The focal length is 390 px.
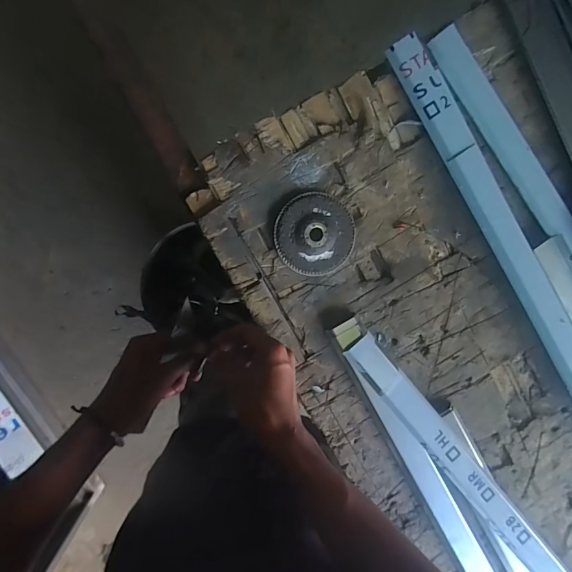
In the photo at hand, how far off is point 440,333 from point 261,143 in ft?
1.040

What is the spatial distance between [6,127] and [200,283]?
844 mm

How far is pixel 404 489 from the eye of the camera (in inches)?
19.95

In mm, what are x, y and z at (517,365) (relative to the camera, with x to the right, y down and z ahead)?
(302, 103, 505)

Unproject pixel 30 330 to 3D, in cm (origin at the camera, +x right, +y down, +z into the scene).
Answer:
(-80.5, 14.2, 122.2)

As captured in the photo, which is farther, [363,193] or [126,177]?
[126,177]

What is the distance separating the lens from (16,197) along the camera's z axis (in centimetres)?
116.6

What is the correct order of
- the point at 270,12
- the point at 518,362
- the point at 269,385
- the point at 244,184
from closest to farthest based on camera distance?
the point at 269,385 < the point at 244,184 < the point at 518,362 < the point at 270,12

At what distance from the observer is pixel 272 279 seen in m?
0.458

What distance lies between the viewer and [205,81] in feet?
3.994

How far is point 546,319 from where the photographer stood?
1.581 feet

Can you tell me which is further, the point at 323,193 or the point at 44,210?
the point at 44,210

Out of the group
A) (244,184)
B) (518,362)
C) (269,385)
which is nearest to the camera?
(269,385)

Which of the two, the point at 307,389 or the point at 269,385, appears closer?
the point at 269,385

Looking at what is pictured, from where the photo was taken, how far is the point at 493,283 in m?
0.492

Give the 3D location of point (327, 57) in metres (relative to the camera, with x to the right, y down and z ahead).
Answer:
(0.129, -0.718, 1.220)

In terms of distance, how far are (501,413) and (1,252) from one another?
134.0 centimetres

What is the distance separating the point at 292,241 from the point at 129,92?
0.239 metres

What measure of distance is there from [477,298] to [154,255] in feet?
2.140

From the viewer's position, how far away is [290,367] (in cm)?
39.4

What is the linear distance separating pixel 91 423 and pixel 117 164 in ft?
3.267

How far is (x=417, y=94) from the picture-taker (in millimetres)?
430

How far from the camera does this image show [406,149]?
45.8cm
